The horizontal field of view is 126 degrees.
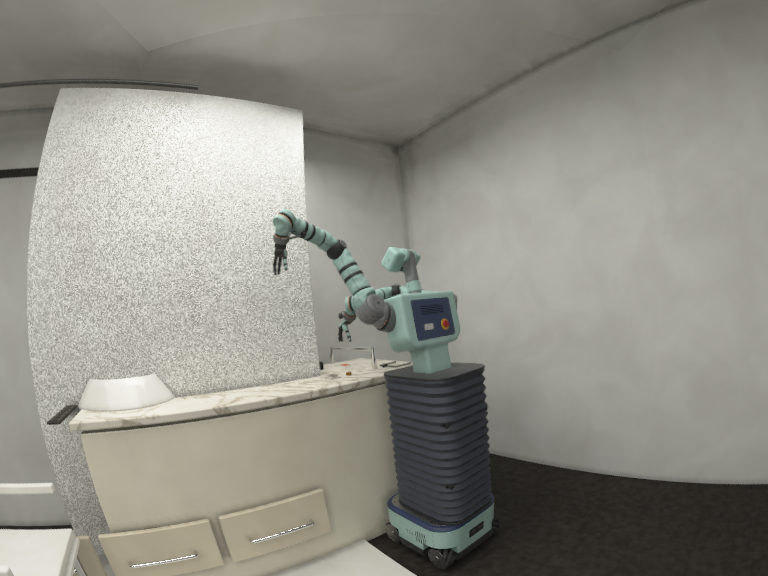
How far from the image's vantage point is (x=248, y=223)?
1633mm

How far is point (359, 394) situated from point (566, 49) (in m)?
2.412

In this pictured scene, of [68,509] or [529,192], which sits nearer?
[68,509]

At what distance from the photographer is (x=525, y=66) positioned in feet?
6.266

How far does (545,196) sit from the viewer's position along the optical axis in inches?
78.89

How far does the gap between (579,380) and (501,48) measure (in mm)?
2110

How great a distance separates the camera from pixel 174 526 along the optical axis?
3.100 feet

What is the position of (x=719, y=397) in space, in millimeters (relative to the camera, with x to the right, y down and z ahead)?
(1729, 564, 1146)

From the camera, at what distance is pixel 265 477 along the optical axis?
123.2 cm

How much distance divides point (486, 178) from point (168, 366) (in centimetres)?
229.2

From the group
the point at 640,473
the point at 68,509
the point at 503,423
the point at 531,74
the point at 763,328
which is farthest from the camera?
the point at 503,423

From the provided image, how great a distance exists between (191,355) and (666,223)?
2.444 metres

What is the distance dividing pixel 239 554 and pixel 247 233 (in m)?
1.481

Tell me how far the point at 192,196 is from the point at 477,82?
1.993 meters

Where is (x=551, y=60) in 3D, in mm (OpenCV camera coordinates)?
(1122, -1524, 1811)

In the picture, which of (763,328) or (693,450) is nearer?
(763,328)

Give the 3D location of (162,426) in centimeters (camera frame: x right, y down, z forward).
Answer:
(-80.9, 50.6, 103.1)

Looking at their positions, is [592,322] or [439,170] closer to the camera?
[592,322]

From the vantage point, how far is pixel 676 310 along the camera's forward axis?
54.31 inches

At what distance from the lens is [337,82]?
6.668 ft

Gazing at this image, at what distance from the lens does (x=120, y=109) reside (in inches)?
48.69

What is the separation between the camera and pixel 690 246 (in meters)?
1.301

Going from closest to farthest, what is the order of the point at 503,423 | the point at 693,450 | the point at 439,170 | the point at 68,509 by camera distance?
the point at 68,509 → the point at 693,450 → the point at 503,423 → the point at 439,170
